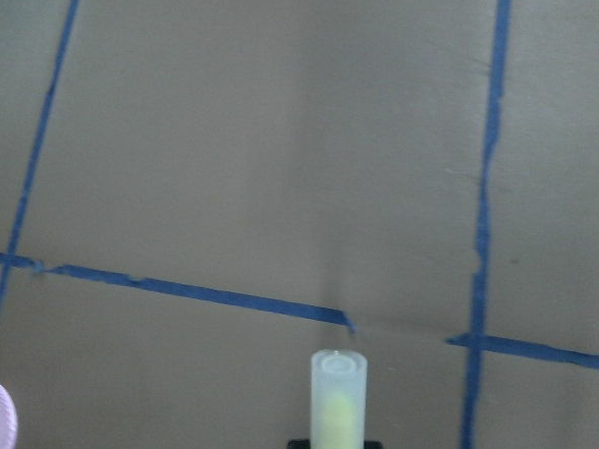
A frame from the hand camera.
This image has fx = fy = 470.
Q1. Which of the spot at (256, 271) and the spot at (62, 133) is at the front, depth-wise?
A1. spot at (256, 271)

Q2. Distance of the spot at (36, 61) from the lens? (Unit: centimeters) Number only.
A2. 46.6

Q3. Tell me how far it is between the spot at (36, 61) and the spot at (259, 406). (Unit: centimeters) Number only.
A3. 39.7

Q4. Which is closer: the spot at (259, 406), the spot at (82, 48)?
A4. spot at (259, 406)

Q5. Let me check the distance from the spot at (256, 271) to the spot at (62, 133). (Unit: centimeters) Number only.
A5. 23.7

Q6. Next, the distance between the spot at (82, 48) and the spot at (422, 64). (Unit: centimeters) Number only.
A6. 32.4

Q7. From the camera, how far is the spot at (391, 374)? (Unit: centimeters) Number only.
A7. 33.0

Q8. depth from camera for the spot at (422, 64)
(Unit: centimeters) Number only.
A8. 37.0

